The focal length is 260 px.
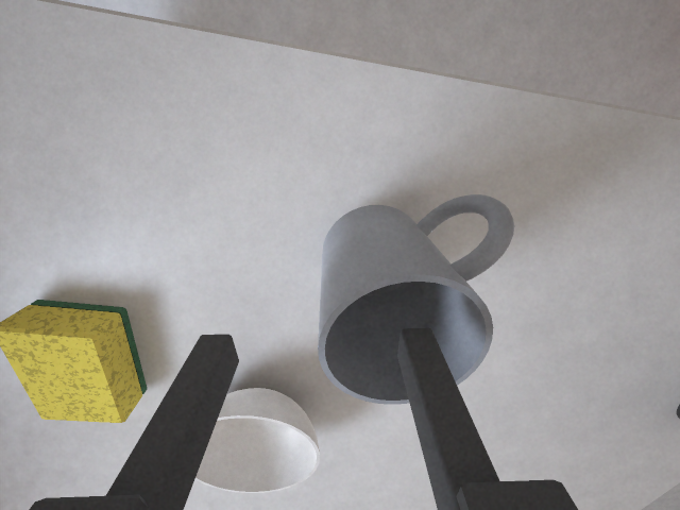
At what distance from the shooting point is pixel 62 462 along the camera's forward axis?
0.307 metres

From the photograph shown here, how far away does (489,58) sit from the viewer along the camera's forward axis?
0.838m

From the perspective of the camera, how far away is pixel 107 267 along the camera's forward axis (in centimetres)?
19.5

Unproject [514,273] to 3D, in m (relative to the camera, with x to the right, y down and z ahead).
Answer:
(0.141, 0.015, 0.212)

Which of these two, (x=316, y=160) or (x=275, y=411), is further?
(x=275, y=411)

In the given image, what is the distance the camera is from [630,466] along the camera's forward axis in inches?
14.41

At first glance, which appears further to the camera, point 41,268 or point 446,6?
point 446,6

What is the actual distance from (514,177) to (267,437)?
0.335 m

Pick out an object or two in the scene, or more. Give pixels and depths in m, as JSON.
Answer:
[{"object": "sponge", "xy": [74, 360], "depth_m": 0.191}, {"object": "bowl", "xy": [259, 444], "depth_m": 0.282}, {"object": "mug", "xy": [379, 316], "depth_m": 0.188}]

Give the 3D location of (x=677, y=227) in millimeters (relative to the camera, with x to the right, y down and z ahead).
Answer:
(256, -21, 199)

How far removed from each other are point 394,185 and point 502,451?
376mm

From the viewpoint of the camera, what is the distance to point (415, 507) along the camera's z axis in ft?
1.302

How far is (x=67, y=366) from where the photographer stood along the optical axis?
0.193 meters

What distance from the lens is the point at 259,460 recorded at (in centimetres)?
27.6

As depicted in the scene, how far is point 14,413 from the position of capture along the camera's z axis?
0.264 metres

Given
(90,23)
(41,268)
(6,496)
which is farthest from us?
(6,496)

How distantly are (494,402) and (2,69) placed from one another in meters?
0.460

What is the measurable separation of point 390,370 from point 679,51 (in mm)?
1473
